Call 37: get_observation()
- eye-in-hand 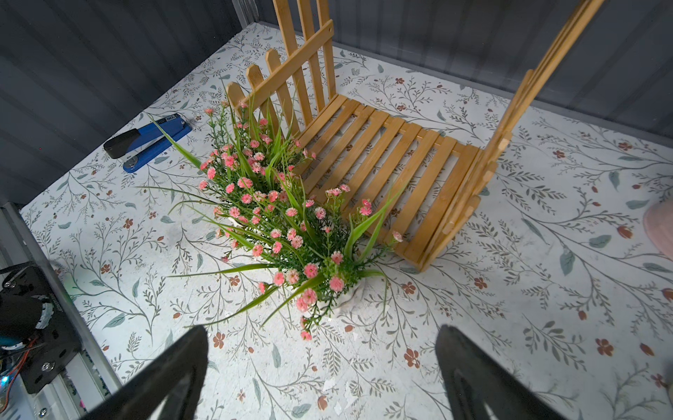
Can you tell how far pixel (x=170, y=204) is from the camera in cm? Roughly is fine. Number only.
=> 43
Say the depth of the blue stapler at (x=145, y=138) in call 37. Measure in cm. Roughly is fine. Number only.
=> 47
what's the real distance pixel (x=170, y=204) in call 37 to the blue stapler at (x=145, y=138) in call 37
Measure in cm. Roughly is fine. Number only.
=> 15
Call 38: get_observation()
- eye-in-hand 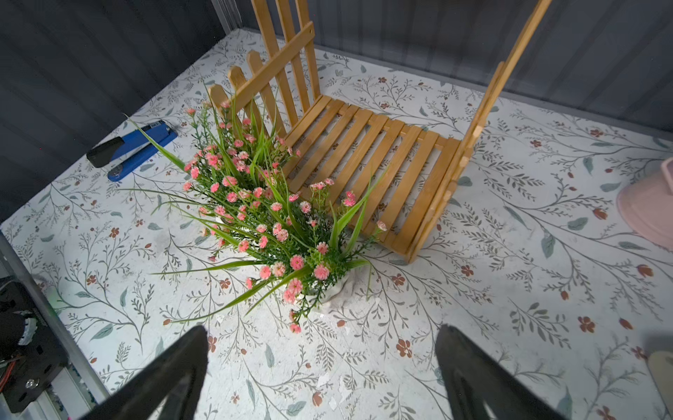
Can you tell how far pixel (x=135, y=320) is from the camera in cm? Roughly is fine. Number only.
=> 34
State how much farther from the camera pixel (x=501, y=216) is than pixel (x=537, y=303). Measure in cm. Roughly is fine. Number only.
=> 5
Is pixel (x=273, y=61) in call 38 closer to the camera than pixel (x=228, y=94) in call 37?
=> No
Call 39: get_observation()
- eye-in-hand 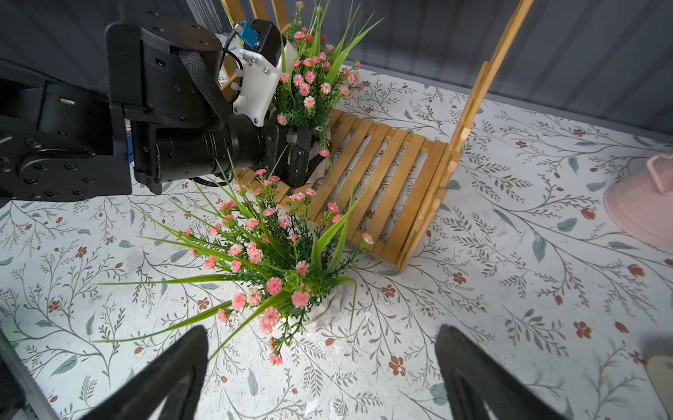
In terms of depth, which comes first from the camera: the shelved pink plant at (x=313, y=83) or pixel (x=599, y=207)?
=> shelved pink plant at (x=313, y=83)
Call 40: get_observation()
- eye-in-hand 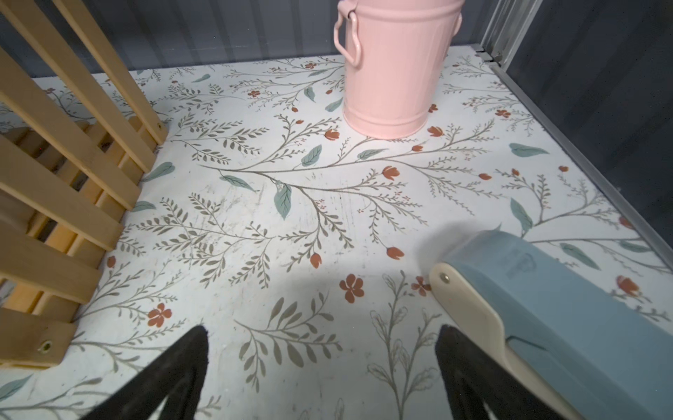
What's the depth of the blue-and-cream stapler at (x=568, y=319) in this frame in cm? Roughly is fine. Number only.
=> 10
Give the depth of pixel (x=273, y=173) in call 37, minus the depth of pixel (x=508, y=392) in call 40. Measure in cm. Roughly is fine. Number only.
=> 18
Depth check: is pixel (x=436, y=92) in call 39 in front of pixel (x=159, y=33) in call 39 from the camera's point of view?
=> No
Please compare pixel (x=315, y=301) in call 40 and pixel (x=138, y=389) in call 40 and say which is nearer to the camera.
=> pixel (x=138, y=389) in call 40
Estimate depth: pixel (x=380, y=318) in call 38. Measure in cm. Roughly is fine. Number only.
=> 30
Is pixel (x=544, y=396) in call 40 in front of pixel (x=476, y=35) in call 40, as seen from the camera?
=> Yes
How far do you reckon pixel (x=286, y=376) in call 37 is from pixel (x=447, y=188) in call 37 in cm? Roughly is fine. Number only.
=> 33
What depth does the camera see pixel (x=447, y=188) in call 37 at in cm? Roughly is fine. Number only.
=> 36
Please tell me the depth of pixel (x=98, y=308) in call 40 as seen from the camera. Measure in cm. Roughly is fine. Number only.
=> 16
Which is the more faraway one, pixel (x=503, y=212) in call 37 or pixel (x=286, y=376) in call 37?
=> pixel (x=503, y=212) in call 37
